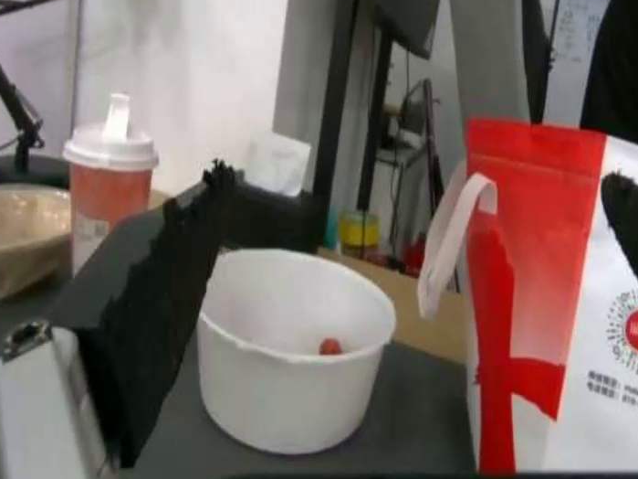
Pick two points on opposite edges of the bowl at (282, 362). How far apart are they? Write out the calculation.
Real span: about 21.7 cm
Opposite edges: (254, 447), (317, 258)
Span in pixels = sqrt((317 - 254)^2 + (447 - 258)^2) = 199 px
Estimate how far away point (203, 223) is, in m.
0.108
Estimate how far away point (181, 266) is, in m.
0.097
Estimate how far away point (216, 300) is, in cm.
52.7
